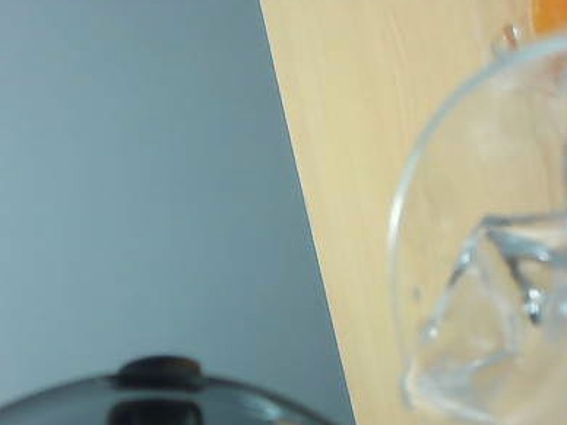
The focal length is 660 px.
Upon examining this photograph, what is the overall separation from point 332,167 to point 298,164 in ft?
0.266

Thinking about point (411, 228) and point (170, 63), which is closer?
point (411, 228)

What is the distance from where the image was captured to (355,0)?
1.624 feet

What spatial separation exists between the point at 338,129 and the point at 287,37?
0.119 meters

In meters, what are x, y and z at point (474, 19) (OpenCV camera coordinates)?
(0.103, -0.105, 0.377)

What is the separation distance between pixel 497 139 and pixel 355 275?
24.5 cm

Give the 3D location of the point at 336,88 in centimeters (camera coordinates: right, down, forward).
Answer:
(4.3, -10.1, 55.4)

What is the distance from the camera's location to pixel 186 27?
643 mm

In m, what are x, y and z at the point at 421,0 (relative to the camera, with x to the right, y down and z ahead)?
(0.083, -0.128, 0.418)

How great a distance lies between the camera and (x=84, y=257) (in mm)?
603

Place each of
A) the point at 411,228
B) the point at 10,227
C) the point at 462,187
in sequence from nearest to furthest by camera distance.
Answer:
1. the point at 462,187
2. the point at 411,228
3. the point at 10,227

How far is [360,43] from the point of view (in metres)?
0.501

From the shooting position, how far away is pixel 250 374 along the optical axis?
2.115ft

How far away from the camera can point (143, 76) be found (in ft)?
2.061

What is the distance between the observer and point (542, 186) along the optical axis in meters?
0.353

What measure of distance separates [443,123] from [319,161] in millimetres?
209

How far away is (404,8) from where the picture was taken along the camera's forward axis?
0.439 metres

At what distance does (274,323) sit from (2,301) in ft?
0.841

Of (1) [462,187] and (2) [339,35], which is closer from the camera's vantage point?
(1) [462,187]

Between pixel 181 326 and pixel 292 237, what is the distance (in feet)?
0.464

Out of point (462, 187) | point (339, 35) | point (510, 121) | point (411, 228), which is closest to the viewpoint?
point (510, 121)

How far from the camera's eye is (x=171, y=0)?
640 mm
